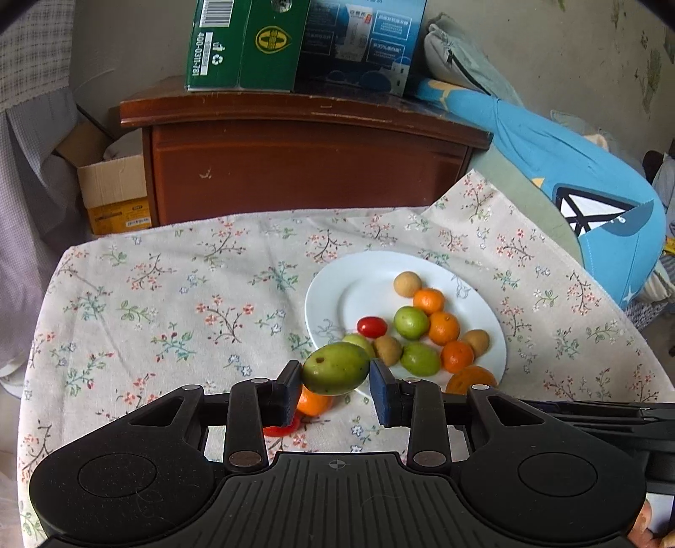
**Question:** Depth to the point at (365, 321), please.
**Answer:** 10.7 inches

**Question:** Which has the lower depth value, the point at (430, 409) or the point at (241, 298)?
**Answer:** the point at (430, 409)

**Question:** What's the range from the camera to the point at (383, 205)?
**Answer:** 17.8 inches

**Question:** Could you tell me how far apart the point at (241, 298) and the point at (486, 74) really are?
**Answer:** 21.1 inches

